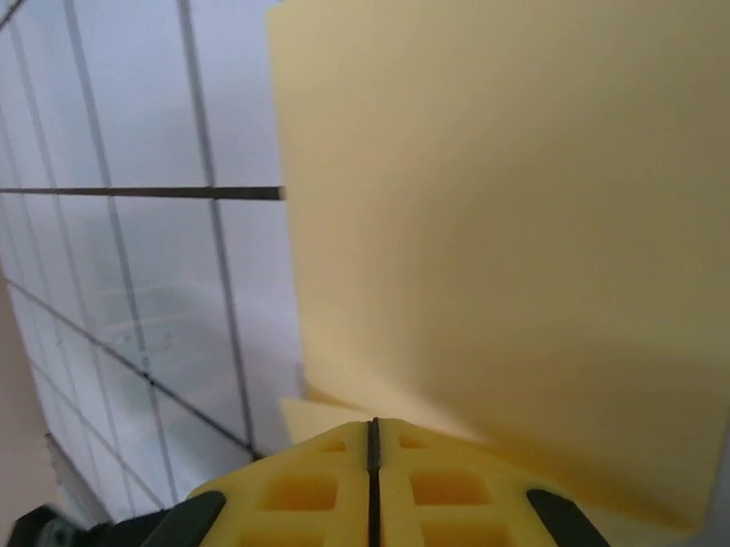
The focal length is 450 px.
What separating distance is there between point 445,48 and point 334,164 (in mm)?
37

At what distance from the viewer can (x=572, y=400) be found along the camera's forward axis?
0.081 metres

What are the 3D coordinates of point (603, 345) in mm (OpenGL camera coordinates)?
(40, -11, -74)

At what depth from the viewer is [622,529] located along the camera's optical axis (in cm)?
8.0

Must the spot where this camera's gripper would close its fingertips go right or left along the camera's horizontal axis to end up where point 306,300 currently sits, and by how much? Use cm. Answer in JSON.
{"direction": "left", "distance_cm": 1.9}

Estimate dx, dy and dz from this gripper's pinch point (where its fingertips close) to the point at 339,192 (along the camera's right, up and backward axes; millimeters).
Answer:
(-8, 55, -15)

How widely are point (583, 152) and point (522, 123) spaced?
1.1 cm

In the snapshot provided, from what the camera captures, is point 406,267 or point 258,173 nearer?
point 406,267

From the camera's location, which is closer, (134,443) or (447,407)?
(447,407)

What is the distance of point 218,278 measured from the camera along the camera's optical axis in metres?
0.161

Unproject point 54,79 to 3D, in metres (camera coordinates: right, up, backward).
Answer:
(-0.161, 0.104, -0.232)

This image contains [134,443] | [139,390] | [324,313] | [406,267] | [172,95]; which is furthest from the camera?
[134,443]

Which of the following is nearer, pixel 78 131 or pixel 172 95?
pixel 172 95

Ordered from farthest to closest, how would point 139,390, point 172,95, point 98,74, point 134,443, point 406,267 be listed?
point 134,443
point 139,390
point 98,74
point 172,95
point 406,267

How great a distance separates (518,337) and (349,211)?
48 mm

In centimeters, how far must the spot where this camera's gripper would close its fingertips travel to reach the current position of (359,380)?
2.7

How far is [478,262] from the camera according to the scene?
0.285 feet

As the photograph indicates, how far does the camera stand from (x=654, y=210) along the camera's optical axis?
0.065 m

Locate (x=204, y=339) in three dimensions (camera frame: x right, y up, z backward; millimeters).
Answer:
(-64, -24, -181)

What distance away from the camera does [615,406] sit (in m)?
0.075

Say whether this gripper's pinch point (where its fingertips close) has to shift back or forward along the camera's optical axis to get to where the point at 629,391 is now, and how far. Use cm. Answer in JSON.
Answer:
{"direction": "back", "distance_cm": 2.0}

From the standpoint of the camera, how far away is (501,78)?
0.075 meters

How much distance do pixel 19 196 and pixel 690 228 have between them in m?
0.441

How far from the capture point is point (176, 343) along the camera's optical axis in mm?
203

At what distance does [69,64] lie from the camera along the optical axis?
0.212 m

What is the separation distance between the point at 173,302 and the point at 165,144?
0.067 m

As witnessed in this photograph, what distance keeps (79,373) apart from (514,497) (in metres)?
0.396
